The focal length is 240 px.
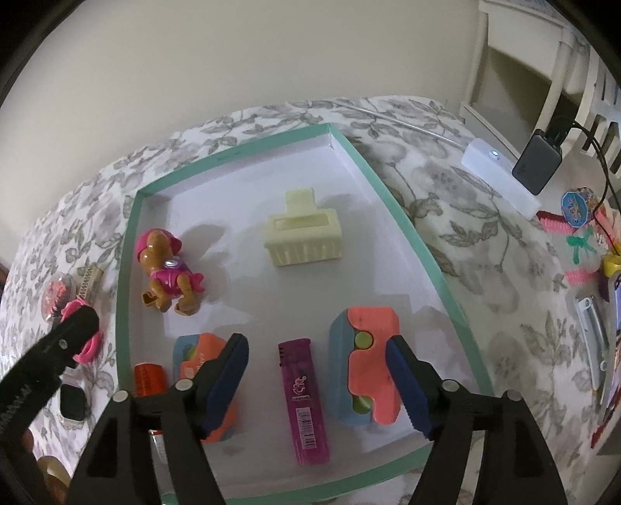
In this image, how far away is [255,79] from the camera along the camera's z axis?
291 mm

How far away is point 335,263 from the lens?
17.4 cm

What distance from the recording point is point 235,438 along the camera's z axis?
121 millimetres

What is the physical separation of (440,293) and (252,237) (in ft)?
0.48

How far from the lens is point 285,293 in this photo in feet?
0.54

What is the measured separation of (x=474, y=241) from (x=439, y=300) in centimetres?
8.5

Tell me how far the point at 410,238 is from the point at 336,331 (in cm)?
8.3

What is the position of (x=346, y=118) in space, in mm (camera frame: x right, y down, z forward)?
(44, -215, 279)

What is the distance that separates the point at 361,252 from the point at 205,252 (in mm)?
129

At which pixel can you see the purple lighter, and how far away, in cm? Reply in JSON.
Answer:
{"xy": [304, 400], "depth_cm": 12.2}

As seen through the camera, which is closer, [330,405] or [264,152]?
[330,405]

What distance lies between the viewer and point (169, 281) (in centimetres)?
15.0

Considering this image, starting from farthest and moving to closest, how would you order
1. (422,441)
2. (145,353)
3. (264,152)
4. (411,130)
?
(411,130) > (264,152) > (145,353) > (422,441)

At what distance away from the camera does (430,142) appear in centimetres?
24.9

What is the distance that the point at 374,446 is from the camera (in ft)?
0.38

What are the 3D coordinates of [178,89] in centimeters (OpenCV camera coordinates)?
(-23.4, -31.7, 26.8)

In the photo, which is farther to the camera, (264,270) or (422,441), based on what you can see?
(264,270)

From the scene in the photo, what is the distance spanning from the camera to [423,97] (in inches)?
12.51
